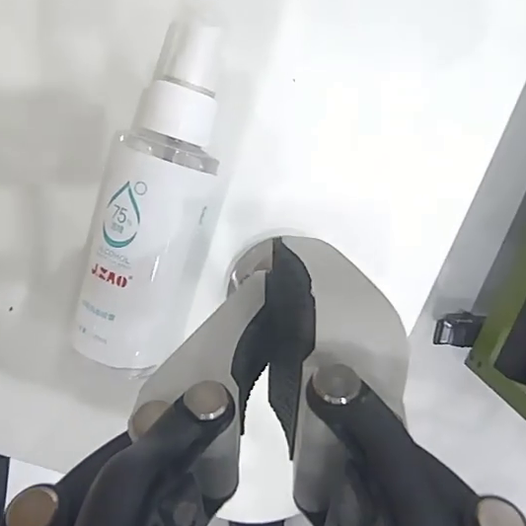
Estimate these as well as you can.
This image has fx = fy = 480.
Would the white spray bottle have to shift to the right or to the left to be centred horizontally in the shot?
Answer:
right
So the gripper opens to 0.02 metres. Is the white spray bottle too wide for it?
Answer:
yes
